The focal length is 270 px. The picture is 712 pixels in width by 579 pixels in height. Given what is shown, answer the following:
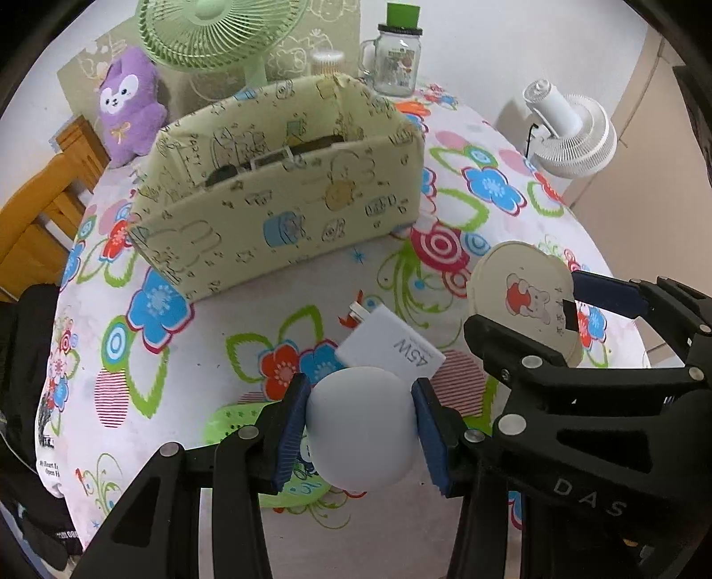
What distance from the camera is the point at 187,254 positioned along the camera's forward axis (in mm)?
151

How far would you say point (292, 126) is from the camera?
22.8 cm

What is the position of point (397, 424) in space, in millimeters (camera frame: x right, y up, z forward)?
(15, -44, 99)

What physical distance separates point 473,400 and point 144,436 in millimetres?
260

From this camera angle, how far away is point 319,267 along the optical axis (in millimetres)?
216

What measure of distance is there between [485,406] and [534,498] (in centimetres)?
13.9

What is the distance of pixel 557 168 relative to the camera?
19.41 inches

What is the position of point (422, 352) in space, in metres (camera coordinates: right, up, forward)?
(0.039, -0.026, 0.164)

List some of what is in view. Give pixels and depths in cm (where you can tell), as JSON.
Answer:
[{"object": "green perforated gadget", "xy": [232, 427]}, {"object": "cream cartoon-print storage box", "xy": [285, 196], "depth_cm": 14.5}, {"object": "worktop", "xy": [276, 293], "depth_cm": 20.6}, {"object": "white charger", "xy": [392, 348], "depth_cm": 16.5}, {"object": "white rounded gadget", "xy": [362, 427], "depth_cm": 9.8}]

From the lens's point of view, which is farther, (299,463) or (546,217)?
(546,217)

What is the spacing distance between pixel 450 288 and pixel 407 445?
14.5cm

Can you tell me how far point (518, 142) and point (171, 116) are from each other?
3.279 ft

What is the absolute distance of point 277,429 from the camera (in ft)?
0.25

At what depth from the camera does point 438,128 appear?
0.32 meters

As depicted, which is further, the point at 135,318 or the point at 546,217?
the point at 546,217

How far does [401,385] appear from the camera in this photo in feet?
0.35

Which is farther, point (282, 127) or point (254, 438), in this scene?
point (282, 127)

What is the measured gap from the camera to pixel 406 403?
0.10 meters
